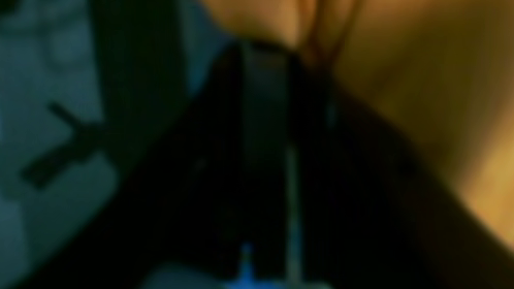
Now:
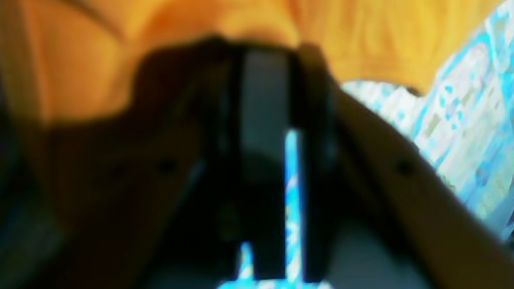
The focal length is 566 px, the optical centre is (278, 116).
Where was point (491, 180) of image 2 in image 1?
out of view
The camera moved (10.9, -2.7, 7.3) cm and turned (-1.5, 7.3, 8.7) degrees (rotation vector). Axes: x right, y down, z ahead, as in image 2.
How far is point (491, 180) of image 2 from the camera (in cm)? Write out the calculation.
Match in image 1: out of view, so can't triangulate
Depth ≈ 50.9 cm
